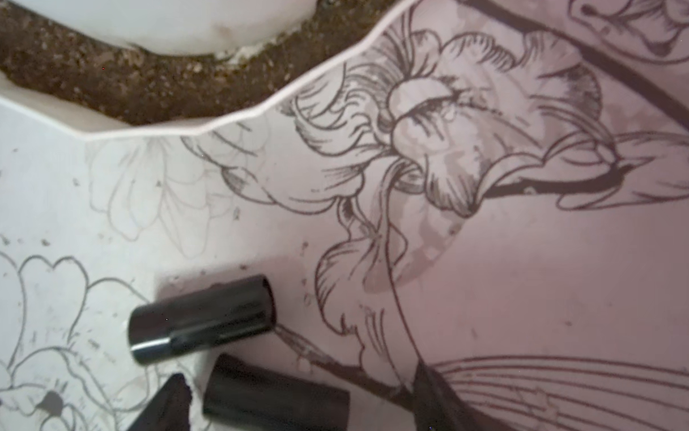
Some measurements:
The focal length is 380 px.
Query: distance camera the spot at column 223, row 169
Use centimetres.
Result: 9.8 centimetres.
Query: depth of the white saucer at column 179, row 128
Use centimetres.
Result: 8.5 centimetres.
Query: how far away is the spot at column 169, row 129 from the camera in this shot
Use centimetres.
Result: 8.5 centimetres.
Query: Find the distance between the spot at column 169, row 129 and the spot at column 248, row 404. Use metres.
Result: 0.064 metres.
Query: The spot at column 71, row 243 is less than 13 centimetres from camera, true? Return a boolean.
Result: True
